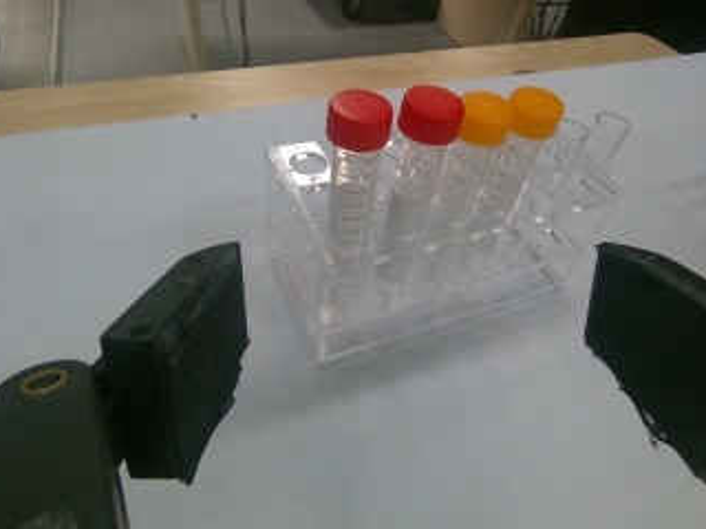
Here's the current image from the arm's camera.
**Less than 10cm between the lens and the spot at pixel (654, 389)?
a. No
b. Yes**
b. Yes

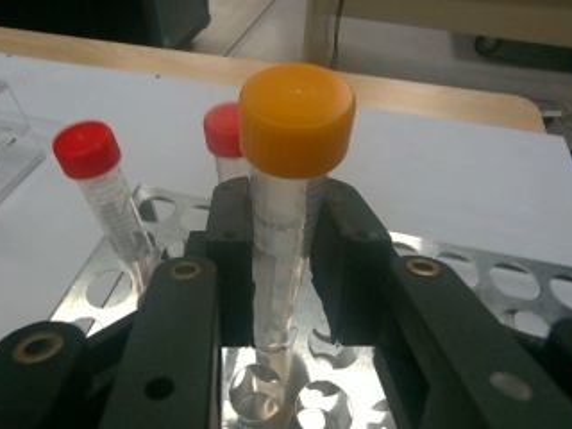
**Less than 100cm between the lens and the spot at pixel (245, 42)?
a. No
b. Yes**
a. No

